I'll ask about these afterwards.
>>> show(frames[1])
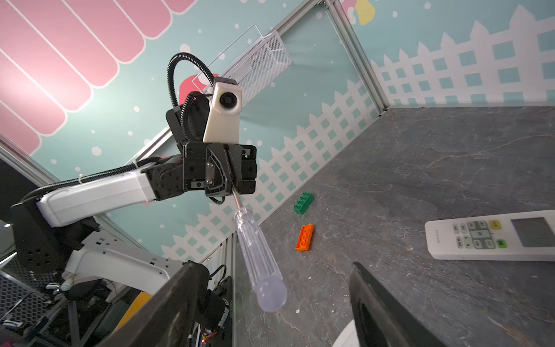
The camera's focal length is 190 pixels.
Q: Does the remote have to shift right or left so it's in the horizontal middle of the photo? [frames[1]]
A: left
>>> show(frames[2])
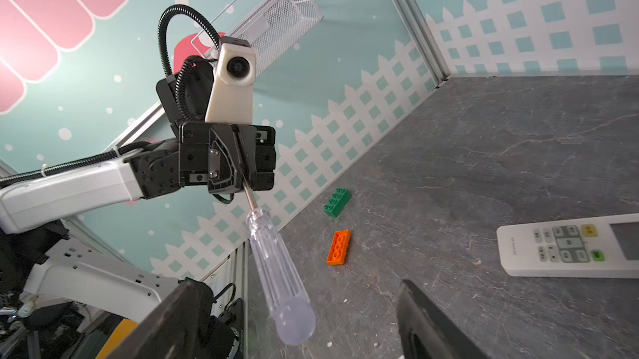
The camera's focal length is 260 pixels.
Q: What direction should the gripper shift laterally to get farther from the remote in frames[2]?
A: left
